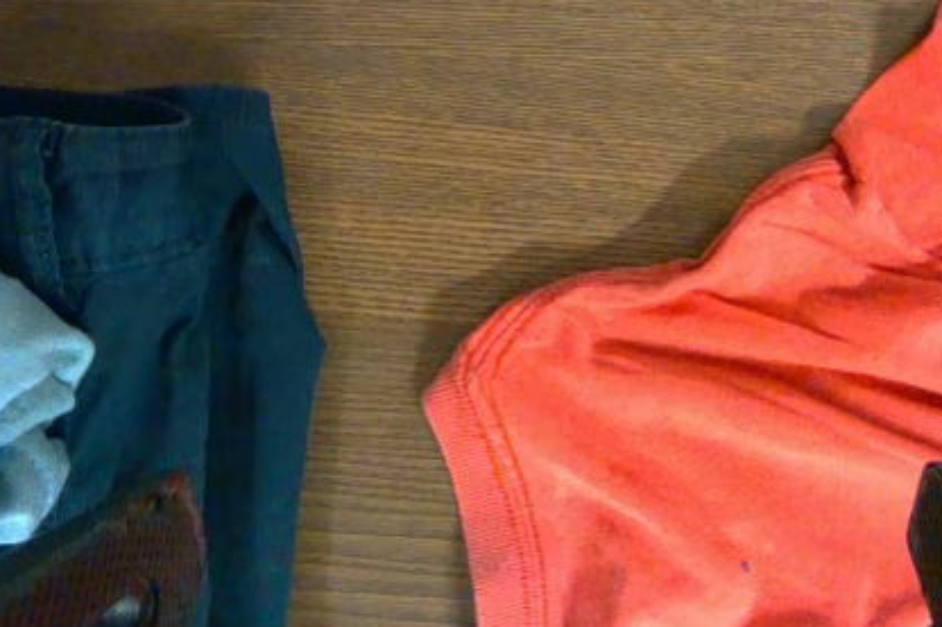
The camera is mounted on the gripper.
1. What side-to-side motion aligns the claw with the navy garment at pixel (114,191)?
My estimate is 11.5 cm to the left.
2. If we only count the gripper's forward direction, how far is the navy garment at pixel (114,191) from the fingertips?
10.4 cm.
